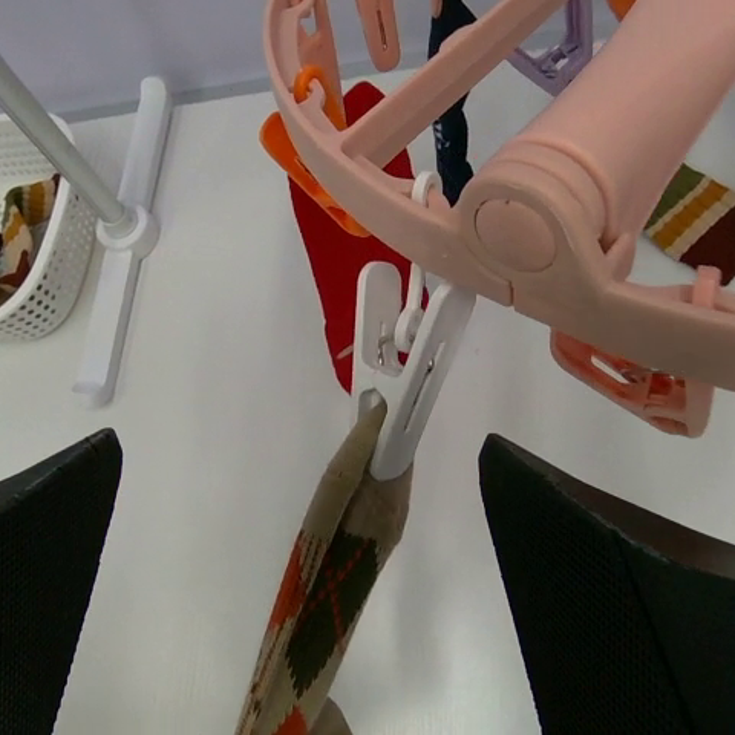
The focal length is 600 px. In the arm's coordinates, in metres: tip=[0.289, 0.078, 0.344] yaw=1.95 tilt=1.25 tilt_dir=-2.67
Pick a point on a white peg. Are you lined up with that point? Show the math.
White peg: pixel (406, 383)
Spot straight below the gripper: (425, 544)
Error right in the picture ≈ 0.030 m, ignoring height (the point only appears left of the landing spot because of the viewpoint)
Error up in the picture ≈ 0.007 m
Picture right, in the arm's axes = (cos(yaw), sin(yaw)) = (cos(1.95), sin(1.95)) = (-0.370, 0.929)
Picture up, in the arm's axes = (-sin(yaw), cos(yaw)) = (-0.929, -0.370)
Move = error right × picture right + error up × picture up = 0.030 × (-0.370, 0.929) + 0.007 × (-0.929, -0.370) = (-0.018, 0.025) m
New position = tip + move = (0.289, 0.078) + (-0.018, 0.025) = (0.271, 0.103) m
Distance to move = √((-0.018)² + 0.025²) = 0.031 m
Lined up (within 0.02 m)? 0.031 ≥ 0.02, so no
